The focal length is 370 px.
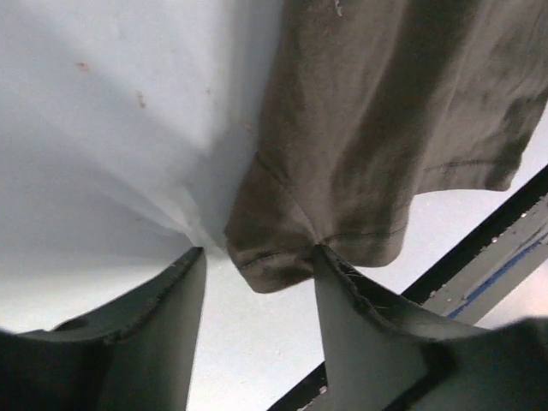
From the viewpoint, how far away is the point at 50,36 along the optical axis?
9.0cm

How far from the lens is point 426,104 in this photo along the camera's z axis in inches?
5.89

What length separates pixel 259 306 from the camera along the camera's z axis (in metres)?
0.190

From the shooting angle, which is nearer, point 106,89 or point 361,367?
point 361,367

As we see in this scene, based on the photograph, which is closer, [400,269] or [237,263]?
[237,263]

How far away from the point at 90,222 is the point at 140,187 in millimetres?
20

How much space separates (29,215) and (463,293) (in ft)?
1.070

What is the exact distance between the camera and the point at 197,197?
137 mm

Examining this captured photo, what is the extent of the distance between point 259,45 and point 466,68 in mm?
101

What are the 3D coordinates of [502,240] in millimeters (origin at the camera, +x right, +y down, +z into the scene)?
(186, 28, 306)

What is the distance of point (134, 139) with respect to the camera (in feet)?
0.375

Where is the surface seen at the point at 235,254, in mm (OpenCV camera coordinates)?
(-16, 20, 151)

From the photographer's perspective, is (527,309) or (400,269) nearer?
(400,269)

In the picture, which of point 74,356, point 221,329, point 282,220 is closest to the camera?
point 74,356

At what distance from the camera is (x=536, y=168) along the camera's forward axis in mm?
273

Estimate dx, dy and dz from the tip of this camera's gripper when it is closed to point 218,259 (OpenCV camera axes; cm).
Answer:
(-1.7, 0.4, 1.0)

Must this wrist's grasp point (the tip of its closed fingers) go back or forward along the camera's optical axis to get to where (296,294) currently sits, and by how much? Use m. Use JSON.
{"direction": "forward", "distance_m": 0.053}

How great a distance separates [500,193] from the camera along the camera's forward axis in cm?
26.5

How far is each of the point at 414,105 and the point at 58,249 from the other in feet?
0.470

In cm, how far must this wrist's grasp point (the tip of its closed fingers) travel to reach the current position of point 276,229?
1.3

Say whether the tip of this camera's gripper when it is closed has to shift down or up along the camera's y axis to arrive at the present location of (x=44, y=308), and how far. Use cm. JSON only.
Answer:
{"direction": "down", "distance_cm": 1.8}

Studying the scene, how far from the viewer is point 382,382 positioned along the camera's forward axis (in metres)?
0.064

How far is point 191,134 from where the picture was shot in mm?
123

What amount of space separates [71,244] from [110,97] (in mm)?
52

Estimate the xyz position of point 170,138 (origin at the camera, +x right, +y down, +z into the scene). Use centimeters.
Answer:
(-3.4, -2.2, 12.0)

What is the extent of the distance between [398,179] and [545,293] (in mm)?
422

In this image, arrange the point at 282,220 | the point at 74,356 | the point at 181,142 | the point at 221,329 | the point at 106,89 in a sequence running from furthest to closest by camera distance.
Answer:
the point at 221,329 → the point at 282,220 → the point at 181,142 → the point at 106,89 → the point at 74,356
